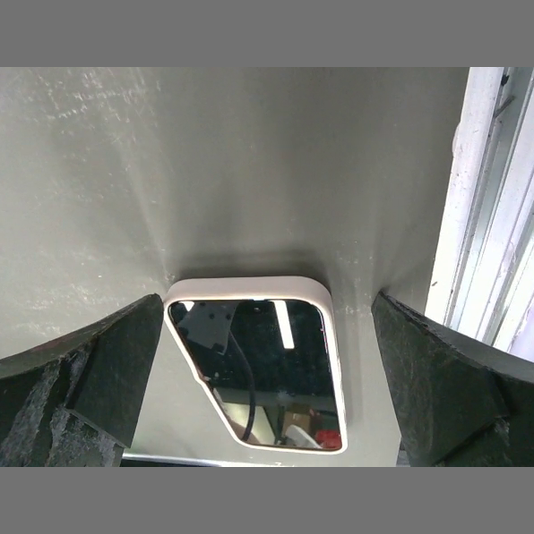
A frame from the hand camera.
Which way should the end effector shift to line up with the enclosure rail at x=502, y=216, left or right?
right
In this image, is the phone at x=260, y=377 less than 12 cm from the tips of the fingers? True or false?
True.
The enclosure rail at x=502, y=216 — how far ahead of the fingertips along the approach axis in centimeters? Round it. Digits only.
1
